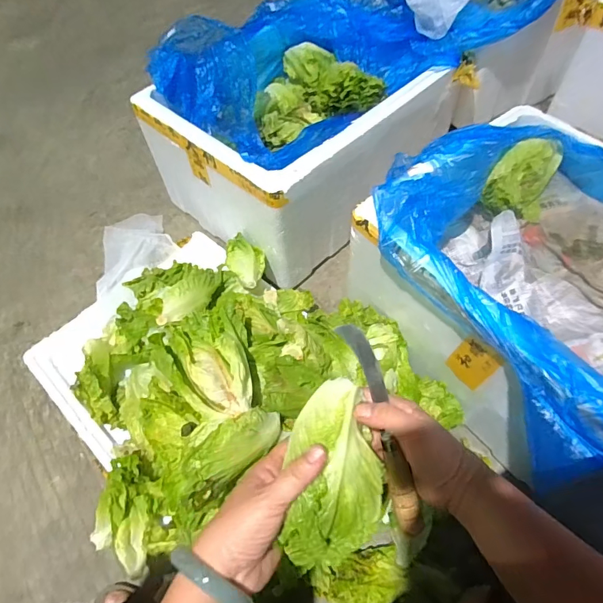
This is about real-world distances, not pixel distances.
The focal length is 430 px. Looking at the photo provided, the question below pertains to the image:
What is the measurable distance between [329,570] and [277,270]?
546 millimetres

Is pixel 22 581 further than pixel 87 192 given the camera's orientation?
No

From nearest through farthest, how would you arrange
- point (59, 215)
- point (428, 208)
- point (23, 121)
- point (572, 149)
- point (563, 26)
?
point (428, 208)
point (572, 149)
point (563, 26)
point (59, 215)
point (23, 121)

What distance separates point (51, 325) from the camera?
96.2 centimetres

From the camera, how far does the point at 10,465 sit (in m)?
0.782

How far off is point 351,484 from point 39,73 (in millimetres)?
1800

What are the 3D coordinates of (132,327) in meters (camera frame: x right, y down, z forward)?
(-0.292, 0.044, 0.744)

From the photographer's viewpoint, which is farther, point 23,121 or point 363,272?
point 23,121

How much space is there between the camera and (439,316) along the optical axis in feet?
2.057

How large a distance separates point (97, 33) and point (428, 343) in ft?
6.015

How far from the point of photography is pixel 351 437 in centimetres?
35.5

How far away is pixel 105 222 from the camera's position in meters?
1.117

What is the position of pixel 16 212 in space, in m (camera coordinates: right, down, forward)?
(-0.766, -0.239, 1.157)

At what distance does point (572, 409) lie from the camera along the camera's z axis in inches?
19.13

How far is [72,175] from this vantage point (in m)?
1.226

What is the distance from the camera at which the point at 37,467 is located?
0.776 m

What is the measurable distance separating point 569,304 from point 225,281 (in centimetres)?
60.7

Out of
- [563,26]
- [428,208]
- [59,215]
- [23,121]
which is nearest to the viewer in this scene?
[428,208]

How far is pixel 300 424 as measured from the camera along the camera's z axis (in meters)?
0.364

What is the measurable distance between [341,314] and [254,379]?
23.5 cm

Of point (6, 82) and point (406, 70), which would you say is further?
point (6, 82)

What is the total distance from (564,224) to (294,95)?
0.696 metres

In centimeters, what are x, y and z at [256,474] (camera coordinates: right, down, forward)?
(-3.7, 14.3, 35.4)
